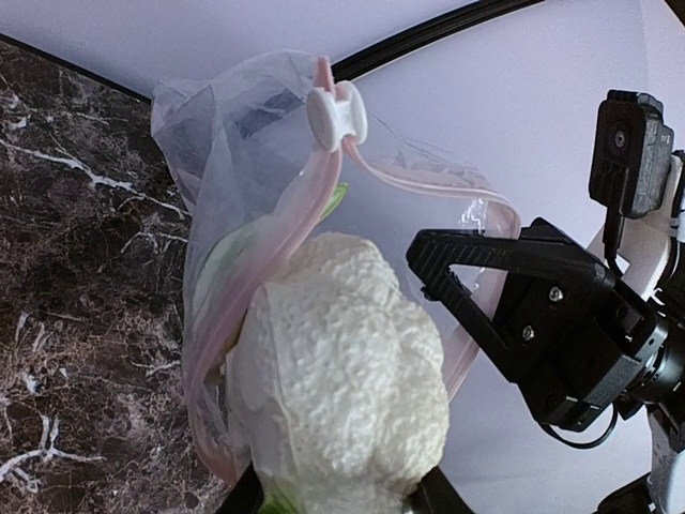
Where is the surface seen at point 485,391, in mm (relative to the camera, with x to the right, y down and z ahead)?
(245, 214, 531)

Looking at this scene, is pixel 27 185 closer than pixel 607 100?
No

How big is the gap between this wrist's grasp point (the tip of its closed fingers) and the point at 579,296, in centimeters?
11.2

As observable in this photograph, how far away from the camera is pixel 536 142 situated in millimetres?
516

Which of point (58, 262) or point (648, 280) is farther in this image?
point (58, 262)

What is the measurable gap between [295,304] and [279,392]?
0.019 meters

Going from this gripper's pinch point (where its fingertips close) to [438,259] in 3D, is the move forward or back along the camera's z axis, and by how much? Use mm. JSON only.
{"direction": "forward", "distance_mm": 50}

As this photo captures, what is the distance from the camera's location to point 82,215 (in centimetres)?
27.9

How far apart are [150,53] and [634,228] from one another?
1.698 ft

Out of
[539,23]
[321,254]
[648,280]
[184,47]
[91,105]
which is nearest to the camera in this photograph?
[321,254]

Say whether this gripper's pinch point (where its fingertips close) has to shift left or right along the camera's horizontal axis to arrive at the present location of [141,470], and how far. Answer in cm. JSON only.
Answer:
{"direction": "left", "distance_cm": 15.4}

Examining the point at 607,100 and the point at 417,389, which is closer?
the point at 417,389

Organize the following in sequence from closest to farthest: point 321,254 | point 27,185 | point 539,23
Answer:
1. point 321,254
2. point 27,185
3. point 539,23

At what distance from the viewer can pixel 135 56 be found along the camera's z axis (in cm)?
37.4

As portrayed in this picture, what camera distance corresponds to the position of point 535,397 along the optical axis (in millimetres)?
136

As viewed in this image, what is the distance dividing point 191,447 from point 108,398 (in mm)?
95

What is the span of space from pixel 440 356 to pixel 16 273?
282 millimetres

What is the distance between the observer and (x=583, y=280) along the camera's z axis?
126mm

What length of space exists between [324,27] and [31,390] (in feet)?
1.855

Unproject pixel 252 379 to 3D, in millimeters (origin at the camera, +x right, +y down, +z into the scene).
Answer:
(-16, 24, 70)

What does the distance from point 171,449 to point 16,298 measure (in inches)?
7.04

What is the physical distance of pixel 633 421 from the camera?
1.459 ft

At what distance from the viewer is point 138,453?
0.775ft

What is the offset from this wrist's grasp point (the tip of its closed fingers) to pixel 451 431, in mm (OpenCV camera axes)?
(194, 233, 453)

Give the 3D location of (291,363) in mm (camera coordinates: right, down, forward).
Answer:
(-8, 20, 69)

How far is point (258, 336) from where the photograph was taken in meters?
0.074

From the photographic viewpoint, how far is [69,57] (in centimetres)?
31.4
